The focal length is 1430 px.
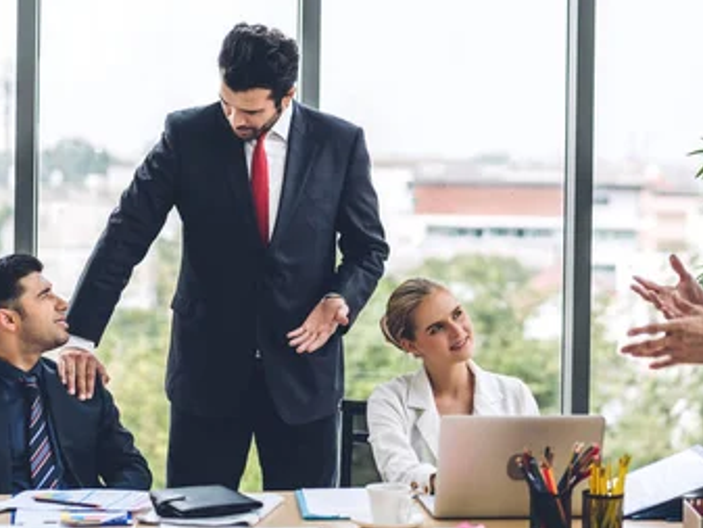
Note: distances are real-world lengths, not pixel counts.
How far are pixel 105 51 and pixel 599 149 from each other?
1523mm

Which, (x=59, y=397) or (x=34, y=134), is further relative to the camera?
(x=34, y=134)

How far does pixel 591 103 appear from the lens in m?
4.37

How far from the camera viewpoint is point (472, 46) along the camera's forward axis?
4.33 m

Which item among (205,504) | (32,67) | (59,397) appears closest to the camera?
(205,504)

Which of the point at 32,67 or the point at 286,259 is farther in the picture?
the point at 32,67

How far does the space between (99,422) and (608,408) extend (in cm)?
175

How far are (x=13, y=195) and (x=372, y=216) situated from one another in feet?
3.91

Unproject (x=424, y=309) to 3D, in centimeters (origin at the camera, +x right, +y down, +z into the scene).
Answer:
(17, 11, 343)

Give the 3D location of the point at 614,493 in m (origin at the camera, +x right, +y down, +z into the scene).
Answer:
(0.46, 0.40, 2.51)

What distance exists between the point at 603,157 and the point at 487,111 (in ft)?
1.30

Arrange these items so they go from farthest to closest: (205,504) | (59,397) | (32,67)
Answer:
(32,67)
(59,397)
(205,504)

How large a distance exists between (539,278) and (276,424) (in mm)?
1209

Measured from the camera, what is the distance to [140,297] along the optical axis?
4271mm

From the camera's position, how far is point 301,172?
361cm

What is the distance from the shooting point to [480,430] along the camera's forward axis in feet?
8.53

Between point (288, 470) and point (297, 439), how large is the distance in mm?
81

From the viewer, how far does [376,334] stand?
4.34 meters

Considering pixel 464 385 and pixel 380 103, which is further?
pixel 380 103

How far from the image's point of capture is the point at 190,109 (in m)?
3.70

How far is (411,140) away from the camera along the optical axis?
4.33 m

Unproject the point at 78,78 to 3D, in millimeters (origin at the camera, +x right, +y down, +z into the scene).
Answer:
(-803, -546, 4233)

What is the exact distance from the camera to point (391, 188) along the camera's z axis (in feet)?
14.3
